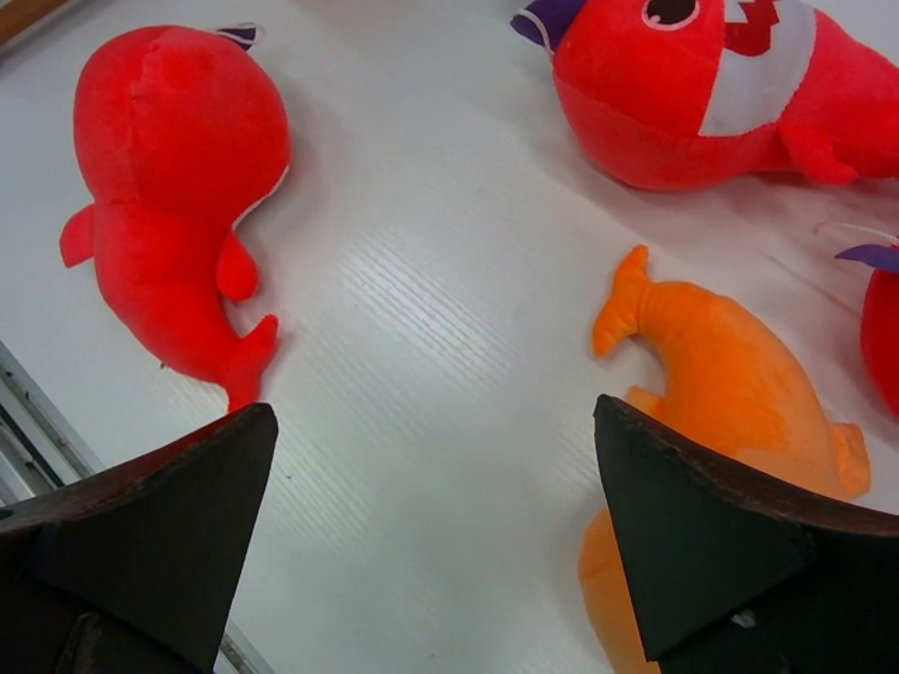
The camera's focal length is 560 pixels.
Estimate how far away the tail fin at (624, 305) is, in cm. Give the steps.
Actual size ≈ 6.6 cm
Edges: (604, 355), (648, 250)
Apparent size = √((648 − 604)² + (355 − 250)²) = 114 px
Depth = focal length × actual size / apparent size = 560 × 6.6 / 114 = 32.4 cm
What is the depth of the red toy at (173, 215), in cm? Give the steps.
Actual size ≈ 18.3 cm
Edges: (163, 363), (187, 28)
Apparent size = √((187 − 163)² + (363 − 28)²) = 336 px
Depth = focal length × actual size / apparent size = 560 × 18.3 / 336 = 30.5 cm
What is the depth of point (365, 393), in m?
0.33
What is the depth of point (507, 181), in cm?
34.9
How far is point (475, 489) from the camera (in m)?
0.31
